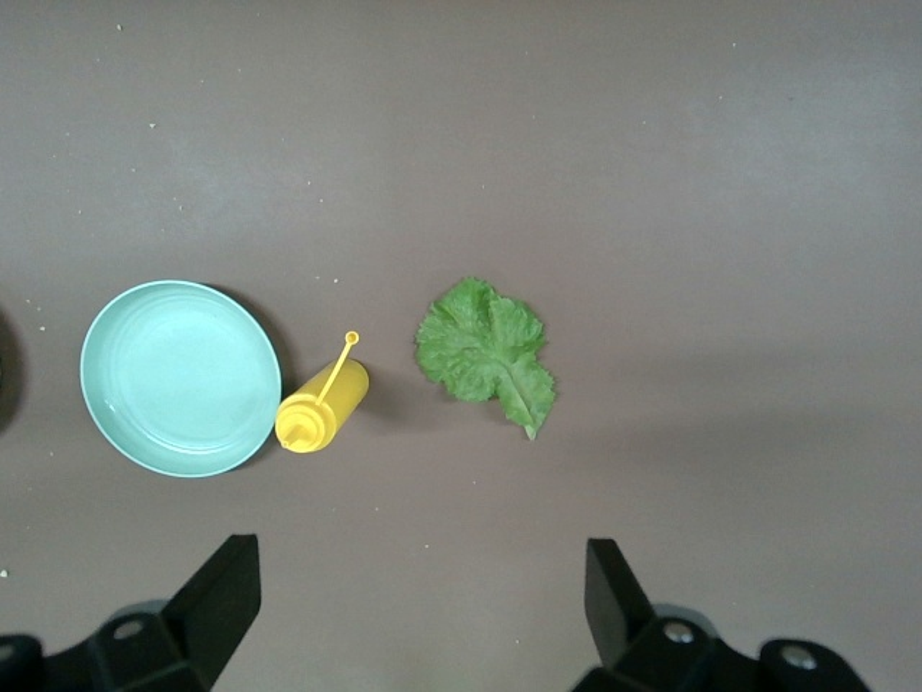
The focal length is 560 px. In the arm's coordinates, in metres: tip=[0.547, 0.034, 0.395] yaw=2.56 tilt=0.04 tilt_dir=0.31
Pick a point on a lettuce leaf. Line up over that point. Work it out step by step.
Lettuce leaf: pixel (487, 353)
Spot straight below the gripper: (460, 350)
Gap right in the image ≈ 0.026 m
Gap up in the image ≈ -0.003 m
Image right, in the arm's axes = (cos(yaw), sin(yaw)) = (cos(2.56), sin(2.56)) = (-0.836, 0.549)
Image up, in the arm's axes = (-sin(yaw), cos(yaw)) = (-0.549, -0.836)
Move = gap right · image right + gap up · image up = 0.026 · (-0.836, 0.549) + (-0.003) · (-0.549, -0.836) = (-0.020, 0.017) m
Goal = tip + move = (0.547, 0.034) + (-0.020, 0.017) = (0.527, 0.051) m
Distance to move = √((-0.020)² + 0.017²) = 0.026 m
Lined up before the move (within 0.02 m)? 0.026 ≥ 0.02, so no
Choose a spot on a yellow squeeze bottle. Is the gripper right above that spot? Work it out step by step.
Yellow squeeze bottle: pixel (323, 410)
Spot straight below the gripper: (460, 350)
Gap right in the image ≈ -0.100 m
Gap up in the image ≈ -0.023 m
Image right, in the arm's axes = (cos(yaw), sin(yaw)) = (cos(2.56), sin(2.56)) = (-0.836, 0.549)
Image up, in the arm's axes = (-sin(yaw), cos(yaw)) = (-0.549, -0.836)
Move = gap right · image right + gap up · image up = -0.100 · (-0.836, 0.549) + (-0.023) · (-0.549, -0.836) = (0.096, -0.036) m
Goal = tip + move = (0.547, 0.034) + (0.096, -0.036) = (0.643, -0.002) m
Distance to move = √(0.096² + (-0.036)²) = 0.103 m
Lined up (within 0.02 m)? 0.103 ≥ 0.02, so no
